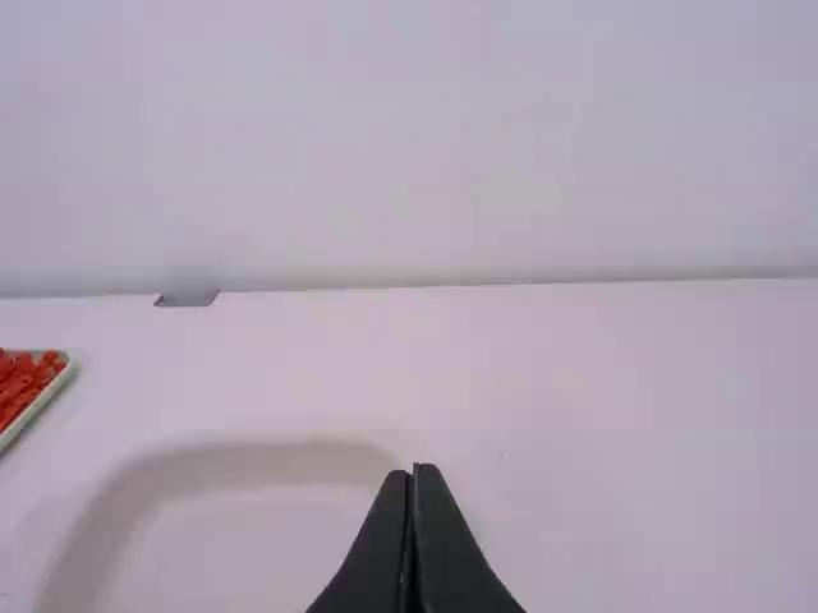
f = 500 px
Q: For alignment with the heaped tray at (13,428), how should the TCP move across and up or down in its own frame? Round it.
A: Move 0.30 m to the left and 0.17 m down.
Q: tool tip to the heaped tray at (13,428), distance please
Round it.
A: Something like 0.41 m.
